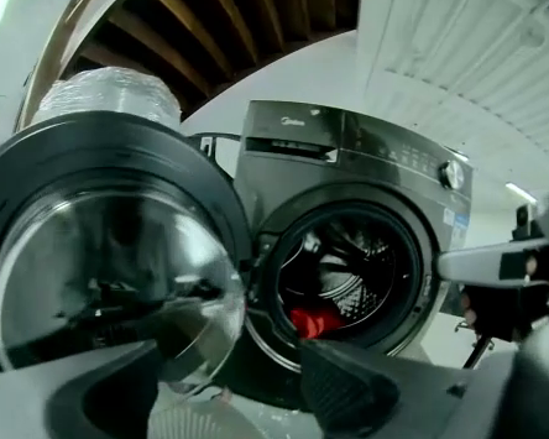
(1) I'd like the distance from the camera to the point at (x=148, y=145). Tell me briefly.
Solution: Somewhere near 182 millimeters.
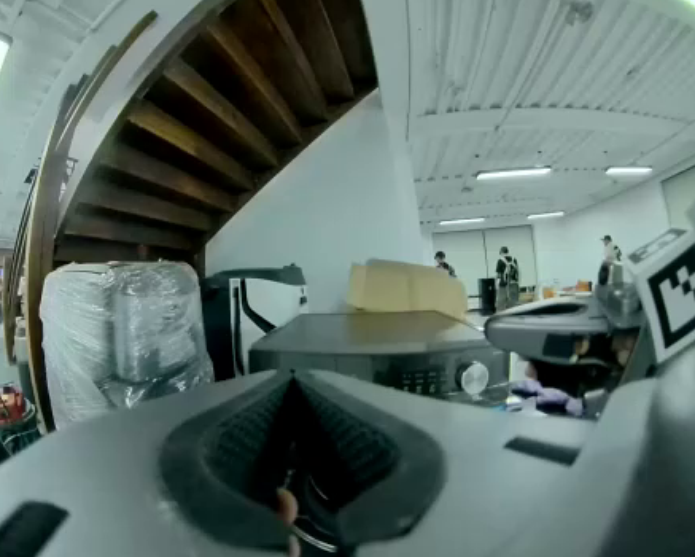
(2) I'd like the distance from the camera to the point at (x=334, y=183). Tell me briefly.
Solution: Somewhere near 1768 millimeters.
